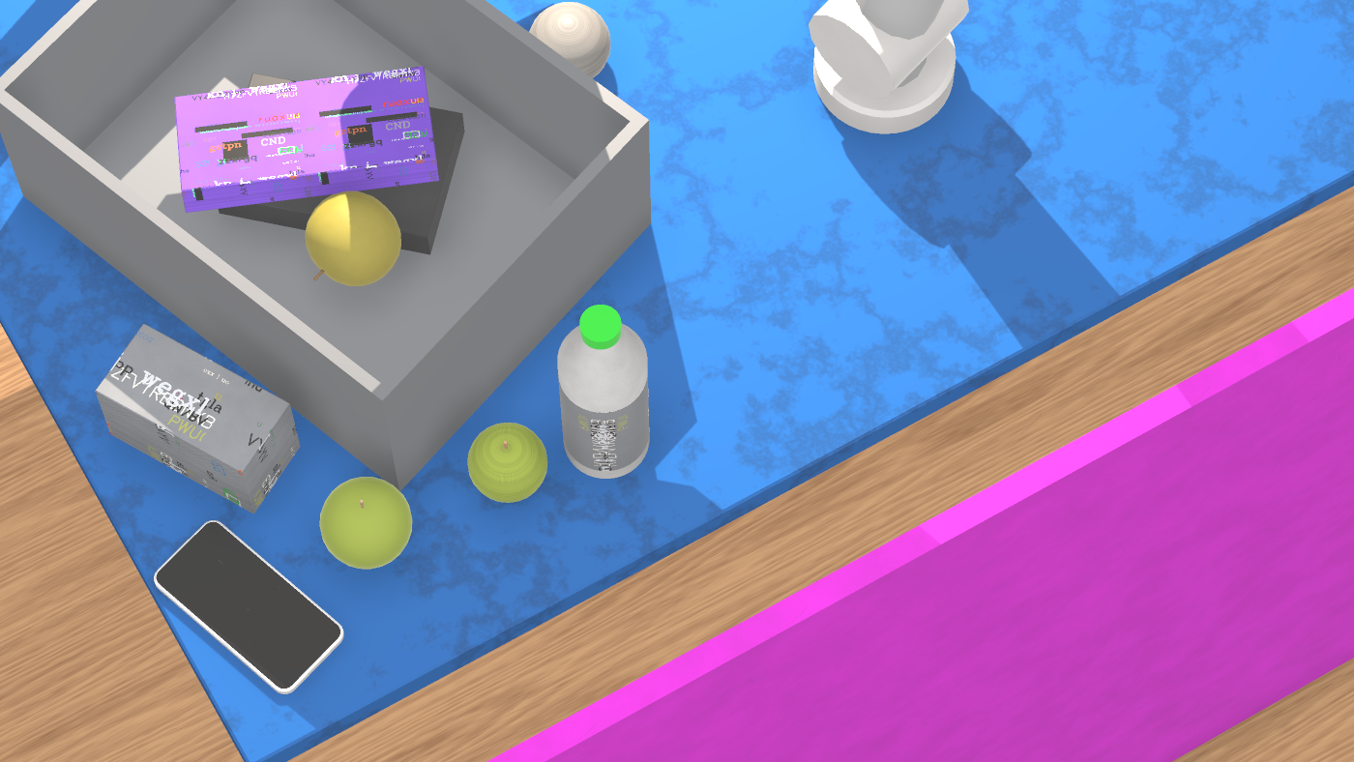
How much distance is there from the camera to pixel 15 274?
2.840 metres

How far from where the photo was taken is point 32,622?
354.4 centimetres

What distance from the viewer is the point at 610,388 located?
2627mm

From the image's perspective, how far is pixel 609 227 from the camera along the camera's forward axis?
9.124ft

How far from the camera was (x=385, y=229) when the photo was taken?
2.758m

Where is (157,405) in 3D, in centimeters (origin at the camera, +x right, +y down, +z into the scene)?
(-38.9, 1.8, 270.1)

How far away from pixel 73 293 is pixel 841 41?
634 millimetres

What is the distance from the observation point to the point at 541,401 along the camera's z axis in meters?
2.792

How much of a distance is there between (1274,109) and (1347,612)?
0.644m

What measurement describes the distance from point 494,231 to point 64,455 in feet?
3.022

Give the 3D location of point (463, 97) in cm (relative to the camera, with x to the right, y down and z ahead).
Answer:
(-17.1, -22.8, 290.1)

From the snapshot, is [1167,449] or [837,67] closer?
[1167,449]

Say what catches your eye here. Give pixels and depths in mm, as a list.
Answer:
- phone (249, 606): 2714 mm
- box (305, 139): 2781 mm

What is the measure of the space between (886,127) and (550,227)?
13.45 inches

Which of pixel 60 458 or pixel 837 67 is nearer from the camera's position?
pixel 837 67

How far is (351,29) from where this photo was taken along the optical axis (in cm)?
292.7

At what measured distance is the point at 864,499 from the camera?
3596 mm

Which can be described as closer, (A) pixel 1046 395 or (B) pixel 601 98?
(B) pixel 601 98
